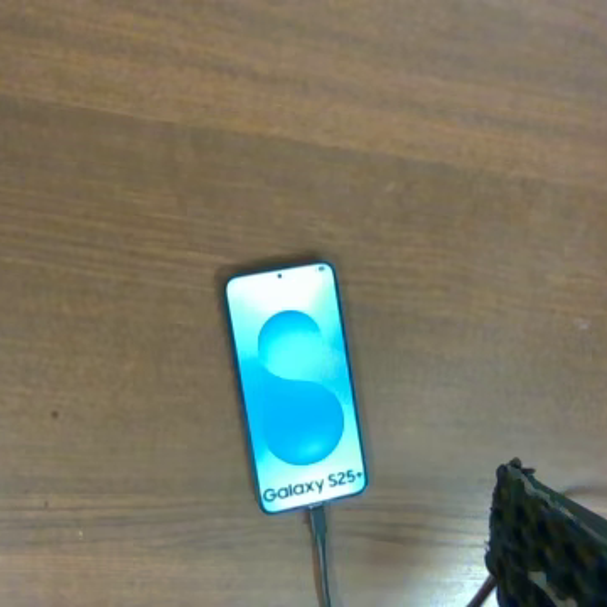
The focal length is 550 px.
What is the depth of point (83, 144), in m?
0.345
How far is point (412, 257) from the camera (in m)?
0.385
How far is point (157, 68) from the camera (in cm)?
35.3
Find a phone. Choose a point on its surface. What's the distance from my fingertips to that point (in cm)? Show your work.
Where the fingertips would meet: at (237, 499), depth ≈ 9.5 cm
Phone: at (284, 311), depth ≈ 35.8 cm
Ahead = object depth − fingertip depth = 35.8 − 9.5 = 26.3 cm
Right of the fingertips ≈ 2.8 cm
Down from the fingertips ≈ -3.0 cm
Distance = √(ahead² + right² + down²) = √(26.3² + 2.8² + (-3.0)²) = 26.6 cm
